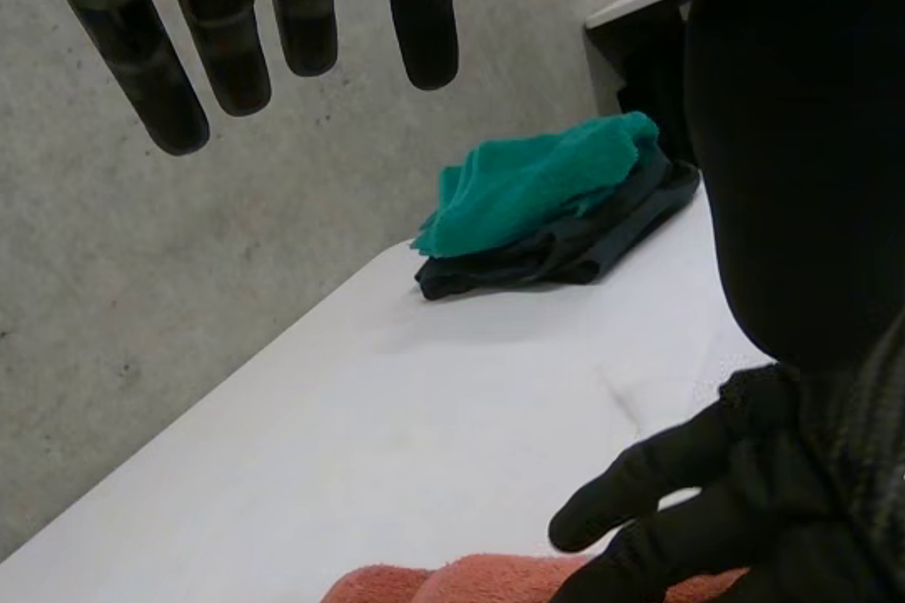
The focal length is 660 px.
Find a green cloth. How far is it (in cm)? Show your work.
Position in the image: (513, 186)
Edge pixels: (432, 214), (655, 140)
Size in pixels = √((655 - 432)² + (214 - 140)²) = 235 px
Actual size ≈ 22.8 cm
Depth = focal length × actual size / size in pixels = 660 × 22.8 / 235 = 64.0 cm
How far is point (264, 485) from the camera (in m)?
0.49
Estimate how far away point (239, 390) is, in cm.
70.3
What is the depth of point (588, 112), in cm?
163.1
